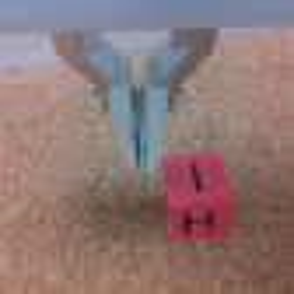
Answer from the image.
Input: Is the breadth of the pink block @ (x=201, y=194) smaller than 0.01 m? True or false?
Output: false
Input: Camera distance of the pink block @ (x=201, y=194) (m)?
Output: approx. 0.192 m
